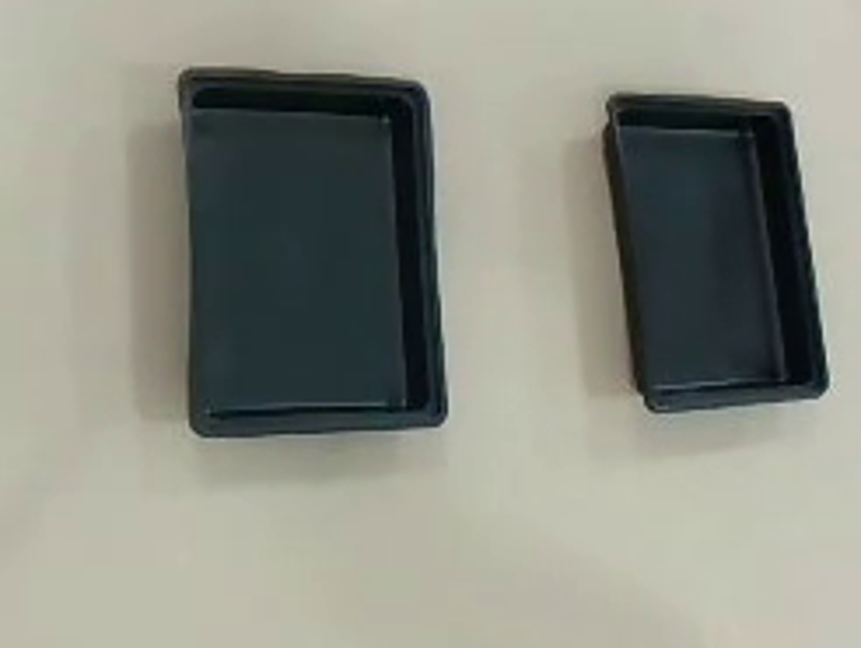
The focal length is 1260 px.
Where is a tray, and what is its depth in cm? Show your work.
Pixel: (306, 166)
Opposite edges: (307, 78), (319, 431)
Size in pixels = sqrt((319 - 307)^2 + (431 - 78)^2) = 353 px
Real size ≈ 19.0 cm
Distance = focal length * real size / size in pixels = 1260 * 19.0 / 353 = 67.8 cm
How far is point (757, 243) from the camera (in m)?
0.771
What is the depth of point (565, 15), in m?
0.729
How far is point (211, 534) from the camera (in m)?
0.653
